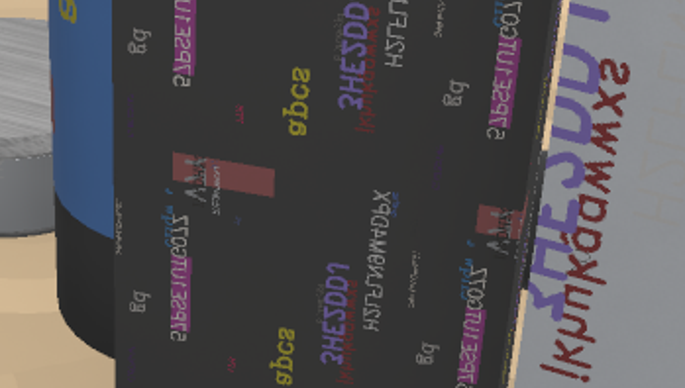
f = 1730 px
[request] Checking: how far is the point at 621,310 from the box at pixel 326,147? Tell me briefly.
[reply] About 2.8 inches, straight-line.
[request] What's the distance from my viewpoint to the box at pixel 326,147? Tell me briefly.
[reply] Approximately 14.6 inches.
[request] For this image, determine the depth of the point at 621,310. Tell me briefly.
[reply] 13.7 inches or so.
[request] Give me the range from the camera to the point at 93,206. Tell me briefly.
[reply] It's about 18.0 inches away.
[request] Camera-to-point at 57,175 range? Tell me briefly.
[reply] I'd say 18.5 inches.
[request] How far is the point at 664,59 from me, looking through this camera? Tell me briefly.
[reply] Around 12.5 inches.
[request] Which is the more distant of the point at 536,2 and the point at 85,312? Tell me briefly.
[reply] My answer is the point at 85,312.
